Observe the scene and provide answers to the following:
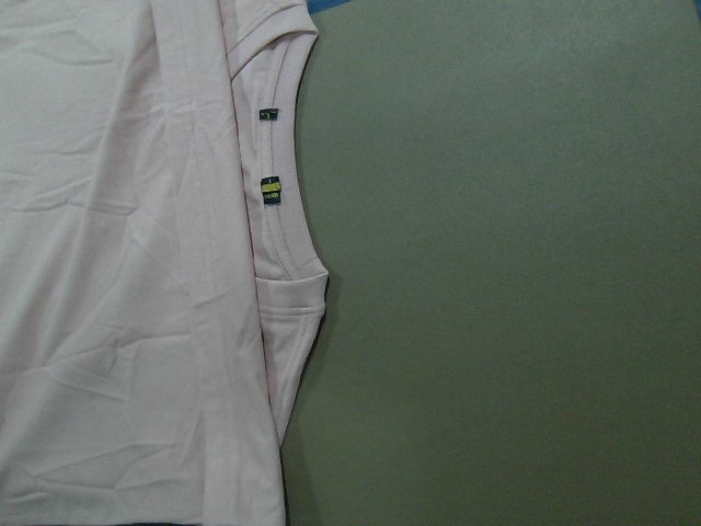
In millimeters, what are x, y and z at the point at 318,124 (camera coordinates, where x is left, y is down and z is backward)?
(20, -83, -308)

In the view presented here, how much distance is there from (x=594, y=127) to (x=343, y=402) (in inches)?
7.79

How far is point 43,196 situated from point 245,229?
172 mm

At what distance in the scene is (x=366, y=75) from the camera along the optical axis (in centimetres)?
30.1

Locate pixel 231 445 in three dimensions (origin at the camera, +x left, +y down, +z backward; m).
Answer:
(0.072, 0.110, -0.302)

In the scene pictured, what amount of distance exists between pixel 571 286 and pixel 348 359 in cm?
12.4

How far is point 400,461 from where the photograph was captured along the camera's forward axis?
27.1cm

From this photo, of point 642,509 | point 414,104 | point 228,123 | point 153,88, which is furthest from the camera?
point 153,88

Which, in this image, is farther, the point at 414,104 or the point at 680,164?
the point at 414,104

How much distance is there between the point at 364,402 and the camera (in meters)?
0.281

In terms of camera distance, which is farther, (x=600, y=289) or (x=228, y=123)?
(x=228, y=123)

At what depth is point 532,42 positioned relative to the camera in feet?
0.897

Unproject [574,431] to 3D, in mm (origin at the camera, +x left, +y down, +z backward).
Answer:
(-109, 83, -248)

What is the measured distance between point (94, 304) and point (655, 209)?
0.342 metres

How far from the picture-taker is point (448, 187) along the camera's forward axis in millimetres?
280

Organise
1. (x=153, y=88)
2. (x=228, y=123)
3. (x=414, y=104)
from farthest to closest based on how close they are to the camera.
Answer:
(x=153, y=88) → (x=228, y=123) → (x=414, y=104)

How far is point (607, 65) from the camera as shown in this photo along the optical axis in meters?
0.260

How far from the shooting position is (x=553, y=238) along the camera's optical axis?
0.852ft

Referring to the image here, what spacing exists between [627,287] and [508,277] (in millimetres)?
55

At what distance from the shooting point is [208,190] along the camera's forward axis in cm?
32.2

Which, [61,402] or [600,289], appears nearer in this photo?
[600,289]

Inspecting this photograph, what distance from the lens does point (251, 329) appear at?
0.306 m

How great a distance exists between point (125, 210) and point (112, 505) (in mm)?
192
